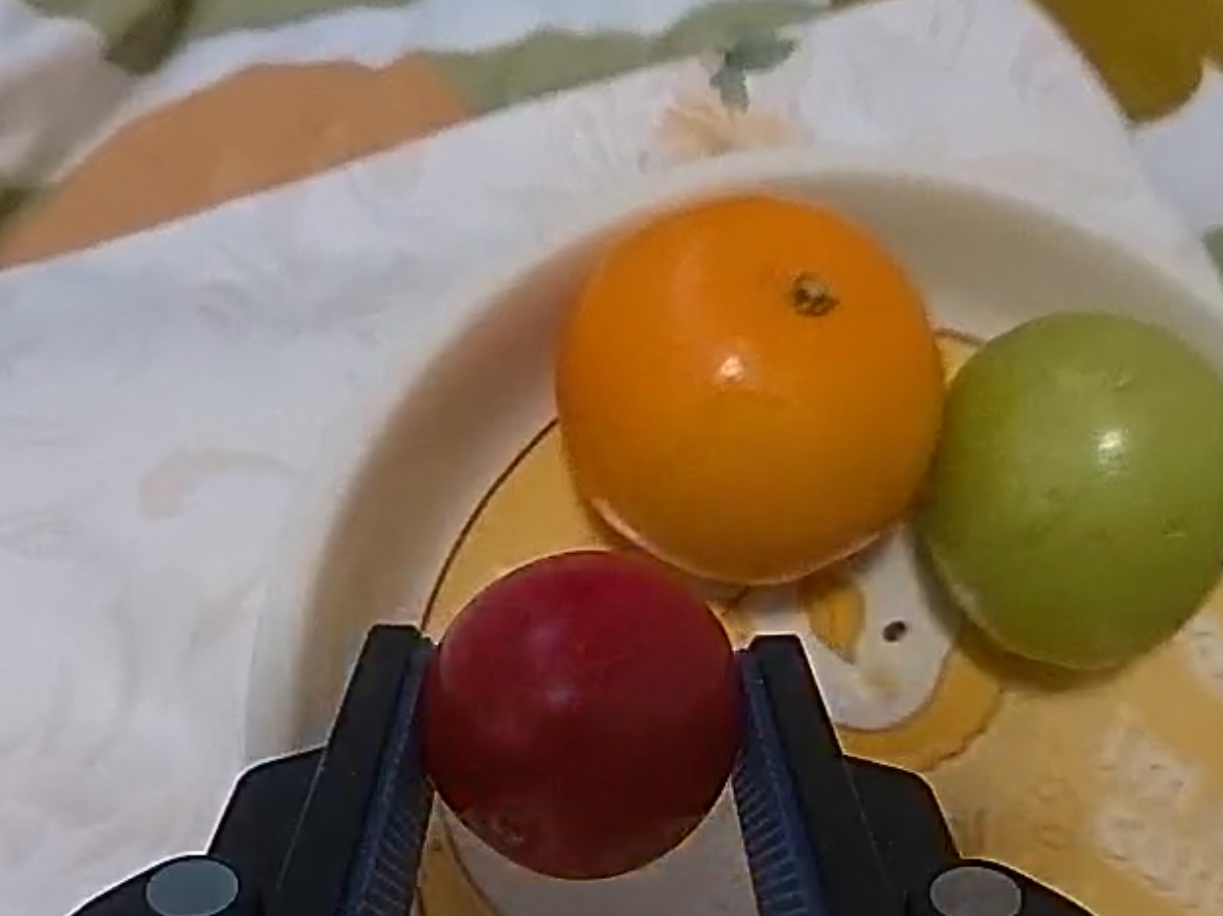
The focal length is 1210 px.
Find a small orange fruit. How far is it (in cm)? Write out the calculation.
Position in the image: (754, 372)
Edge pixels: (750, 195), (750, 584)
Span in the image = 584 - 195 = 389 px
Actual span: about 5.6 cm
Depth = focal length * actual span / span in the image = 1210 * 5.6 / 389 = 17.4 cm
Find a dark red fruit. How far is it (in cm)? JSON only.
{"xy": [579, 700], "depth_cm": 10.4}
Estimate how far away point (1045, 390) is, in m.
0.169
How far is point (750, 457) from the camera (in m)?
0.161
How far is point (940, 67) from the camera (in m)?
0.260
